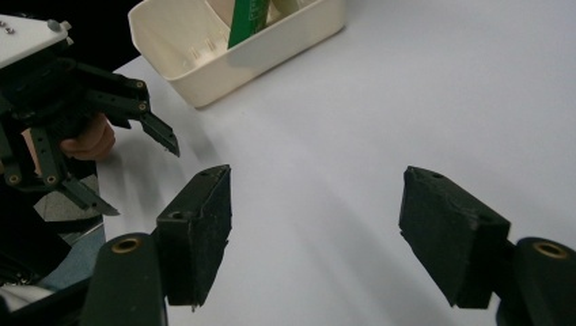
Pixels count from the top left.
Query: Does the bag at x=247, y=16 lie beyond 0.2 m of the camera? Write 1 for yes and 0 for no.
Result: 1
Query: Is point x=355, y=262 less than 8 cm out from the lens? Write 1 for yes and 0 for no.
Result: 0
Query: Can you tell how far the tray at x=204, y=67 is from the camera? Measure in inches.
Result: 12.0 in from the camera.
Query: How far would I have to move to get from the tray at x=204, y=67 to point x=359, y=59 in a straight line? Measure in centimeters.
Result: Approximately 16.2 cm.
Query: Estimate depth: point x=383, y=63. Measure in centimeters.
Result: The depth is 29.3 cm.
